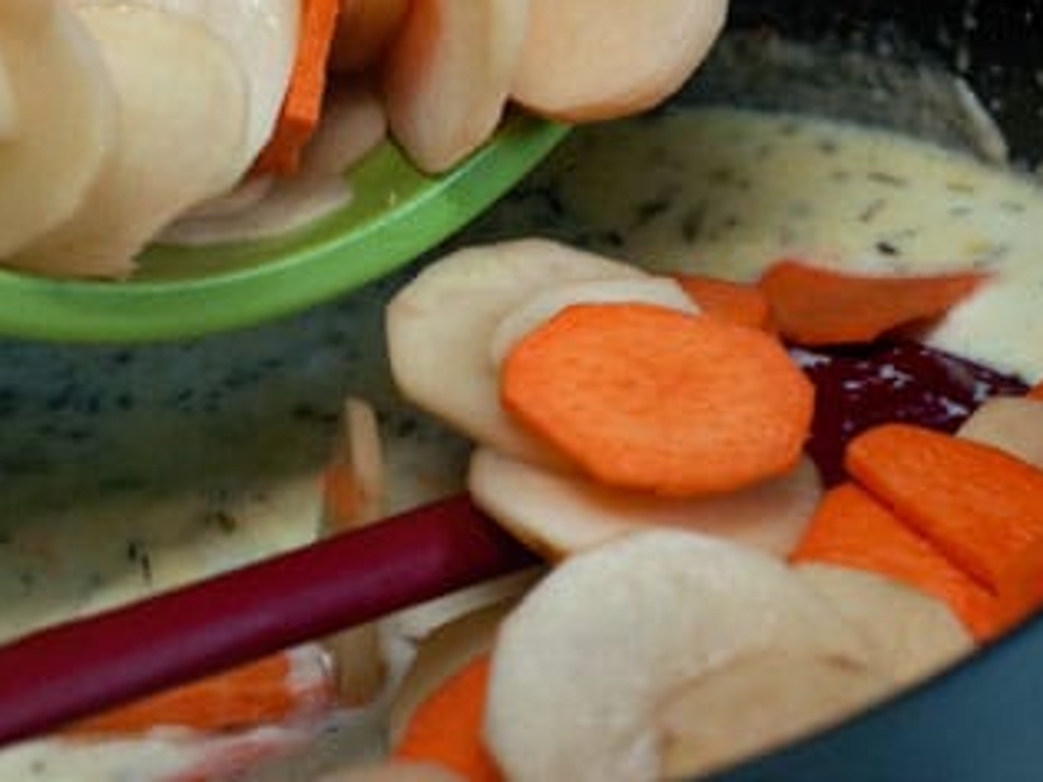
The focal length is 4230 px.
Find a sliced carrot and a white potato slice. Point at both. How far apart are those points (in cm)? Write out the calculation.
Sliced carrot: at (319, 1), depth: about 69.6 cm
White potato slice: at (630, 511), depth: about 66.5 cm
Difference across the image: about 9.6 cm
Depth difference = 69.6 - 66.5 = 3.1 cm
Distance = sqrt(difference across the image^2 + depth difference^2) = sqrt(9.6^2 + 3.1^2) = 10.1 cm
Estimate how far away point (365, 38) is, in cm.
72.8
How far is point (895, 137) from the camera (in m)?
0.81
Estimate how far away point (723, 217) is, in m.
0.80
